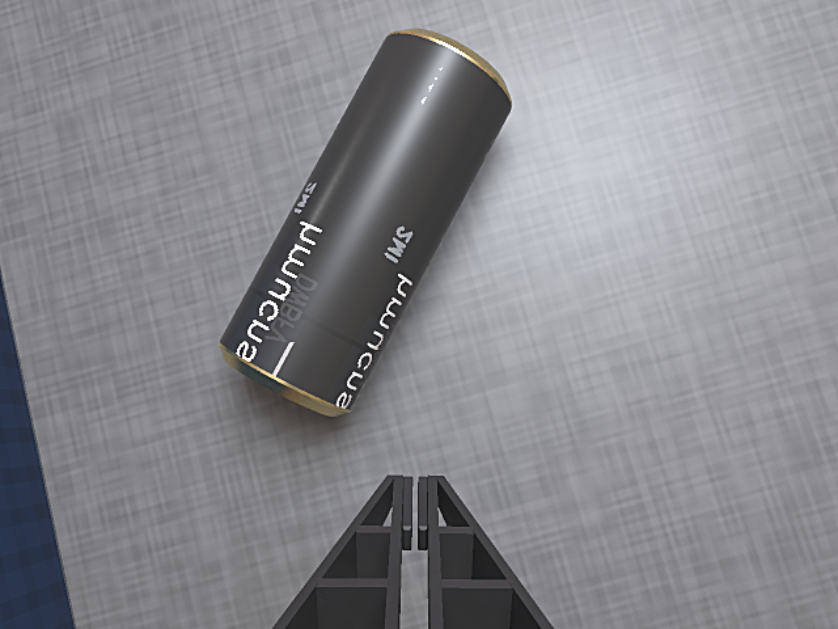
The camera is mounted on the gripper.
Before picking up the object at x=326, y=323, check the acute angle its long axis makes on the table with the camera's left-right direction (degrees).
62 degrees
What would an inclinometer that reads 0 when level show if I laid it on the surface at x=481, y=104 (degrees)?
48 degrees
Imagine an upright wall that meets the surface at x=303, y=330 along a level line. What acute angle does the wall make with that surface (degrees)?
80 degrees
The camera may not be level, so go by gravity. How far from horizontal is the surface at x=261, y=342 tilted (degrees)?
14 degrees
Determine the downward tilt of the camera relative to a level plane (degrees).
81 degrees
